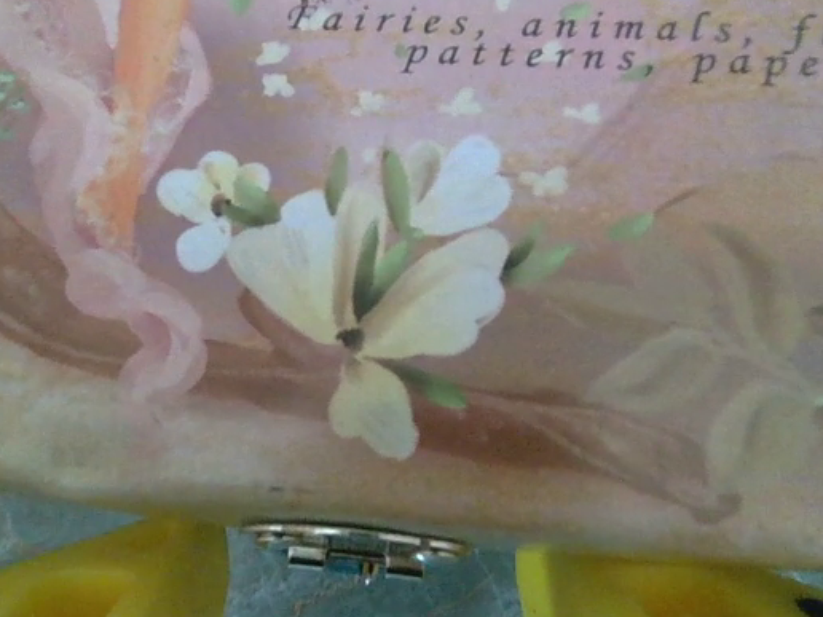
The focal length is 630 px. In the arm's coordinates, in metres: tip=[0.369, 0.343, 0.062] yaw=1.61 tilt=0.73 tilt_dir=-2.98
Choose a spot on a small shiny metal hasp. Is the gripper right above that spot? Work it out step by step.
Small shiny metal hasp: at (332, 541)
Spot straight below the gripper: (372, 533)
Error right in the image ≈ -0.002 m
Error up in the image ≈ 0.001 m
Image right, in the arm's axes = (cos(yaw), sin(yaw)) = (cos(1.61), sin(1.61)) = (-0.039, 0.999)
Image up, in the arm's axes = (-sin(yaw), cos(yaw)) = (-0.999, -0.039)
Move = error right × image right + error up × image up = -0.002 × (-0.039, 0.999) + 0.001 × (-0.999, -0.039) = (-0.001, -0.002) m
Target = tip + move = (0.369, 0.343) + (-0.001, -0.002) = (0.368, 0.341) m
Length of the move = √((-0.001)² + (-0.002)²) = 0.002 m
Lined up (within 0.02 m)? 0.002 < 0.02, so yes
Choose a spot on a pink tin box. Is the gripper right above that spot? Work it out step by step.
Pink tin box: at (380, 241)
Spot straight below the gripper: (372, 533)
Error right in the image ≈ 0.005 m
Error up in the image ≈ 0.030 m
Image right, in the arm's axes = (cos(yaw), sin(yaw)) = (cos(1.61), sin(1.61)) = (-0.039, 0.999)
Image up, in the arm's axes = (-sin(yaw), cos(yaw)) = (-0.999, -0.039)
Move = error right × image right + error up × image up = 0.005 × (-0.039, 0.999) + 0.030 × (-0.999, -0.039) = (-0.030, 0.004) m
Target = tip + move = (0.369, 0.343) + (-0.030, 0.004) = (0.339, 0.347) m
Length of the move = √((-0.030)² + 0.004²) = 0.030 m
Lined up (within 0.02 m)? 0.030 ≥ 0.02, so no
